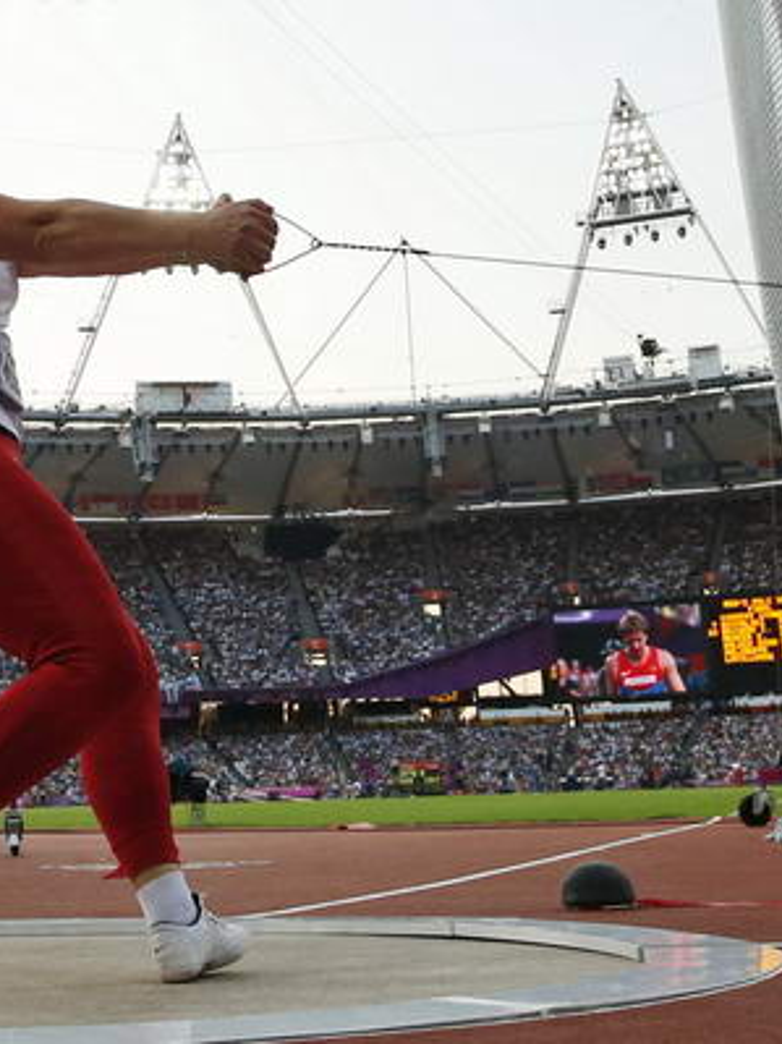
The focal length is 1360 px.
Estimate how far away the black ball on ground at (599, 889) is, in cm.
485.9
